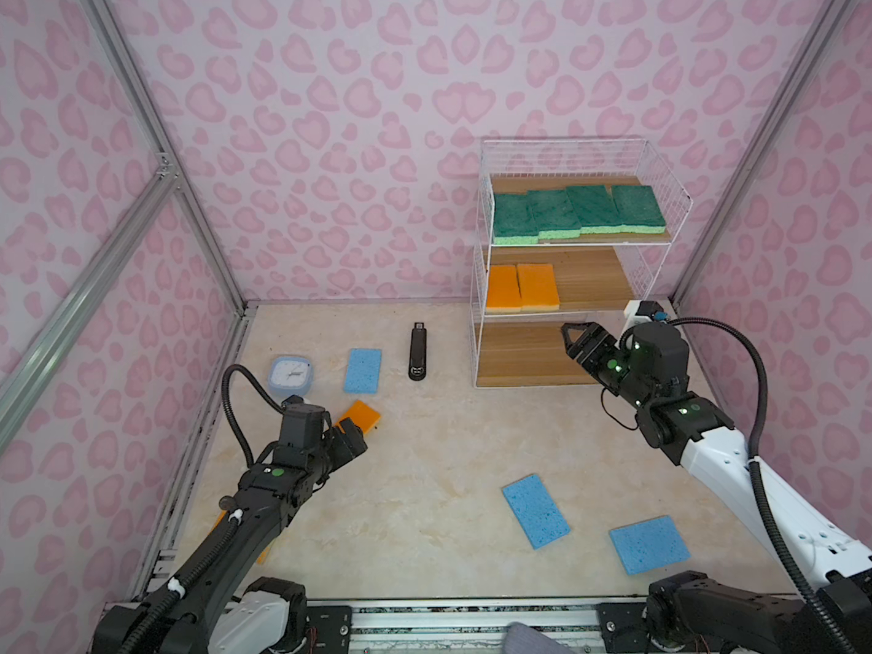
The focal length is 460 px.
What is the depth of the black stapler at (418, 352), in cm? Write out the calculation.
Edge pixels: (418, 322), (418, 382)
Real size ≈ 15.1 cm
Size in pixels = 382 - 322 = 60 px
Distance = focal length · real size / size in pixels = 460 · 15.1 / 60 = 115.8 cm
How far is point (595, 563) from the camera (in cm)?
82.1
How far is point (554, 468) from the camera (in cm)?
93.5
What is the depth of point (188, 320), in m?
1.045
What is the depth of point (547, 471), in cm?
92.6
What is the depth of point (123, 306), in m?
0.835
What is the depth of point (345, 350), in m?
1.125
